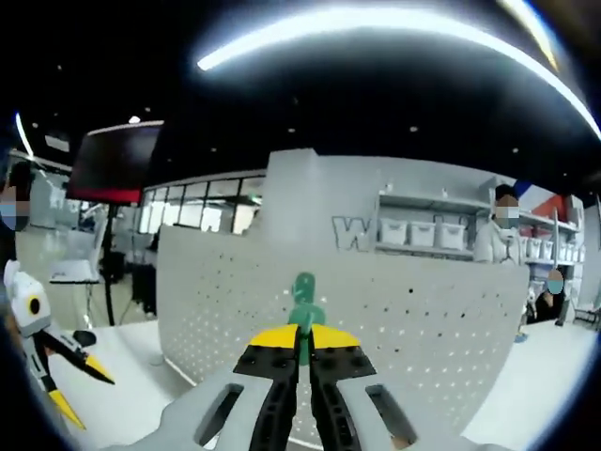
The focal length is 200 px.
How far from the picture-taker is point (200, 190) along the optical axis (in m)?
4.367

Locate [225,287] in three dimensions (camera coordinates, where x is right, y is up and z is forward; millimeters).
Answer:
(-126, -87, 295)

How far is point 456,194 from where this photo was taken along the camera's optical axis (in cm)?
212.4

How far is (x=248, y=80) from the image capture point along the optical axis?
5.522 ft

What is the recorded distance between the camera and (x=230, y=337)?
28.3cm

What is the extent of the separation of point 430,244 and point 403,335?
6.442 ft

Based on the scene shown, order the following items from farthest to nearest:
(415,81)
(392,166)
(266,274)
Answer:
1. (392,166)
2. (415,81)
3. (266,274)

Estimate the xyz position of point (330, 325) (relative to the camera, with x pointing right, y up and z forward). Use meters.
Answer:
(0.032, -0.115, 0.227)

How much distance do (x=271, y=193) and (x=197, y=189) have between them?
8.832 feet

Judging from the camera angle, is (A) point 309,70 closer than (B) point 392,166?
Yes

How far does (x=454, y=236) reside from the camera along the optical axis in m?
1.601

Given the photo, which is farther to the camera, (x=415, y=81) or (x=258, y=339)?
(x=415, y=81)

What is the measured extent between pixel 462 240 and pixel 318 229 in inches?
72.98

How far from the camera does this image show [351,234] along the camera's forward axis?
2.599 m

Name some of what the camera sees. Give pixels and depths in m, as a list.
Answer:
- pegboard (423, 319): 0.186 m
- green plastic hook (304, 316): 0.125 m

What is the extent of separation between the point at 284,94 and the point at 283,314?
2.376 meters

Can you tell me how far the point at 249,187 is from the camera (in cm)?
386.5

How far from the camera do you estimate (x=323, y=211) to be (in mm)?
2760
